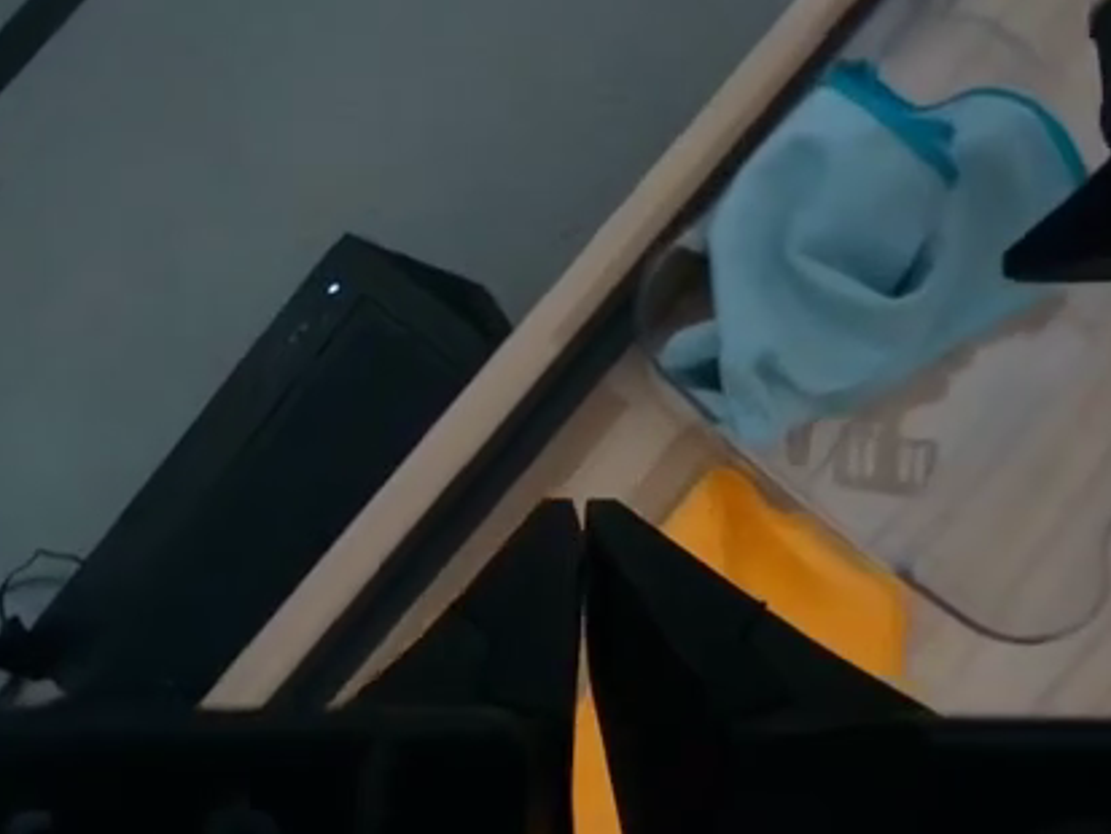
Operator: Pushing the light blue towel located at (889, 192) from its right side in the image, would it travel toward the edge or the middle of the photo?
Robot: the middle
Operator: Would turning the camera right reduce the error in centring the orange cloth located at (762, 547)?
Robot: yes
